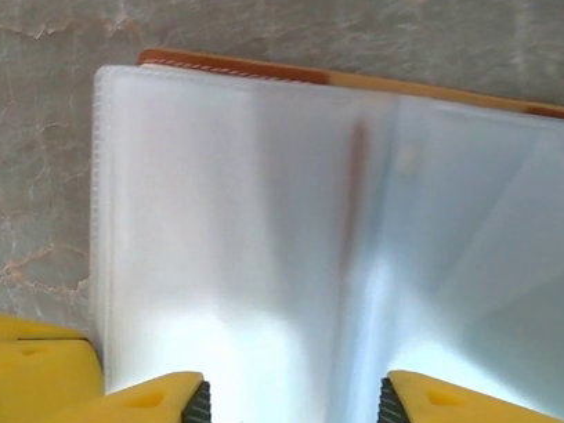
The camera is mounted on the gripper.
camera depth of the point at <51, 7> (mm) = 180
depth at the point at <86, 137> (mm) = 182
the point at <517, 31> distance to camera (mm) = 97
